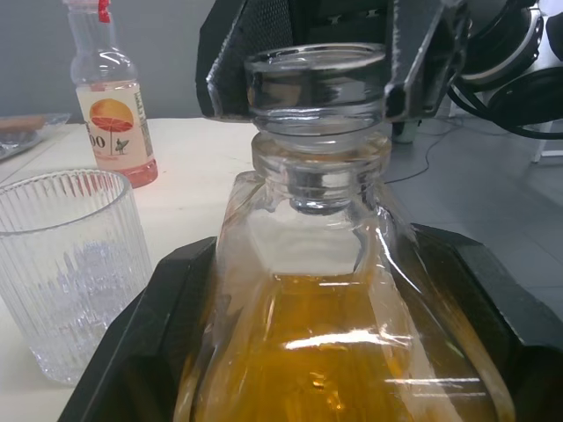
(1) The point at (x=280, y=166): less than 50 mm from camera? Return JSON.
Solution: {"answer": false}
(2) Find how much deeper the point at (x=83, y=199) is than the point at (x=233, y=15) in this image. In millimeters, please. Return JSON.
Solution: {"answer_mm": 119}
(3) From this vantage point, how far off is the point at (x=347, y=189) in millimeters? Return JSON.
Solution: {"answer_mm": 75}
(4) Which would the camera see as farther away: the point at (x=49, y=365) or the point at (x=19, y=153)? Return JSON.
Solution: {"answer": "point at (x=19, y=153)"}
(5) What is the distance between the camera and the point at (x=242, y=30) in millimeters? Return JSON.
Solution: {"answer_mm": 69}
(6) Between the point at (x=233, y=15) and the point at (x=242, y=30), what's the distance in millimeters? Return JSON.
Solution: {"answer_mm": 3}
